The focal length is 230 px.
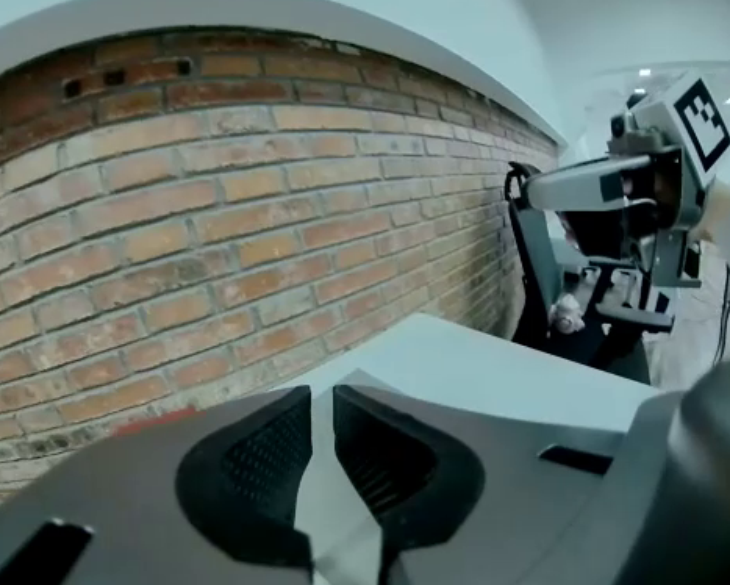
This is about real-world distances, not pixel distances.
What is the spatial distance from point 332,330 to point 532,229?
80.4 cm

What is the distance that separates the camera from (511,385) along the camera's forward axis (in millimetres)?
379

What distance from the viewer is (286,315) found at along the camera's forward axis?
0.429 meters

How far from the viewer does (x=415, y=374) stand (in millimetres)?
446

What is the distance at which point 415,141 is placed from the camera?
56.4 centimetres

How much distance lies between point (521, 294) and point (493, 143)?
2.802 ft

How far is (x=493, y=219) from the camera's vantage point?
92.3cm

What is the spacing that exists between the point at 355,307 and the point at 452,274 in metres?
0.396

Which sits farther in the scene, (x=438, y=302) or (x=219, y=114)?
(x=438, y=302)

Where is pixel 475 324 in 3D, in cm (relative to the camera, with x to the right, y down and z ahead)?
(45.6, 13.3, 95.7)

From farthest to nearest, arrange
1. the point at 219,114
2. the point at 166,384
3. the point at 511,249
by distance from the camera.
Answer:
the point at 511,249
the point at 166,384
the point at 219,114

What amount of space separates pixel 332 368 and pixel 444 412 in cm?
44.3

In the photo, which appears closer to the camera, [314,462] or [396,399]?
[396,399]

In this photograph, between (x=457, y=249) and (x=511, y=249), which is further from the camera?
(x=511, y=249)

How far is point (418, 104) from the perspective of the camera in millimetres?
551

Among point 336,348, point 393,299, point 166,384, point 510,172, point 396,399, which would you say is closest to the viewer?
point 396,399

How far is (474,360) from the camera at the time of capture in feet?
1.502

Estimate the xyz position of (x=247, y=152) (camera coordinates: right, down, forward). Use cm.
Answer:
(-19.0, -23.7, 32.3)

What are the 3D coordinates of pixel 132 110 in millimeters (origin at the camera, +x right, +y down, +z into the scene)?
(-338, -276, 185)

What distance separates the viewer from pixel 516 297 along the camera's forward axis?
1.261m

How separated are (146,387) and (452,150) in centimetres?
97.8

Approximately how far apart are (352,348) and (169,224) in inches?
17.71

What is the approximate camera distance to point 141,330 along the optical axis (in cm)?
26.8
